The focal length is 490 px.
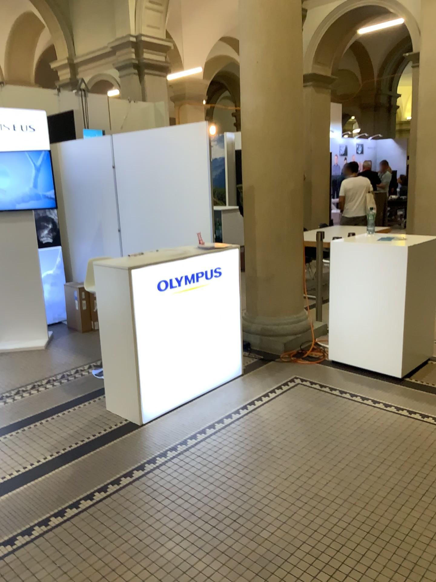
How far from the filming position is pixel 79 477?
8.32 feet

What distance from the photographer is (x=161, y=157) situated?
13.8ft

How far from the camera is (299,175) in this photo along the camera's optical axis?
4207mm

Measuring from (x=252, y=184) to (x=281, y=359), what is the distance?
1.51 metres

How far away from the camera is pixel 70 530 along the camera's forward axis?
216 cm

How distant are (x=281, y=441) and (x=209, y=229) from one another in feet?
6.23

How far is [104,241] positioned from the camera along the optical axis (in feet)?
16.0

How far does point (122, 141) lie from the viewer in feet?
14.8

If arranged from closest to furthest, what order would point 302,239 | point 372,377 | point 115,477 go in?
point 115,477 → point 372,377 → point 302,239

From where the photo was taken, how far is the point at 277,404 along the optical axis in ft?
10.7

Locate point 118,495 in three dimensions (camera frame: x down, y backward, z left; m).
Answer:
(1.01, -2.38, 0.49)

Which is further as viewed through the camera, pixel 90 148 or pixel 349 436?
pixel 90 148

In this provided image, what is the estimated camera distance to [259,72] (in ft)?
12.9

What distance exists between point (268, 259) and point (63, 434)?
2.22 meters

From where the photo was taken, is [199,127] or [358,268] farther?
[199,127]

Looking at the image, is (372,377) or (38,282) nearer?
(372,377)

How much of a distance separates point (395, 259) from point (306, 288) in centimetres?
111

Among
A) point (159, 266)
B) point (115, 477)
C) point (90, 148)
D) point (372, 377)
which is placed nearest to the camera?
point (115, 477)

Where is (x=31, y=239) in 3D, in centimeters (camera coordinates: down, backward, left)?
(-48, -458, 176)

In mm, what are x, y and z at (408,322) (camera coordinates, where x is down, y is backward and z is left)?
(239, -3471, -1356)

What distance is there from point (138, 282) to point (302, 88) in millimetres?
2342

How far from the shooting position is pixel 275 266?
14.1ft

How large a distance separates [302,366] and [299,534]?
1.95 m
